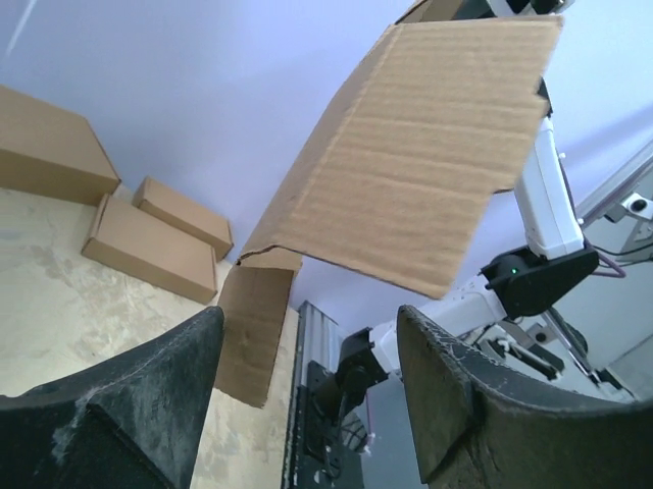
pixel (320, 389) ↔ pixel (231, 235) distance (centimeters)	35.1
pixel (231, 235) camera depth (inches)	31.4
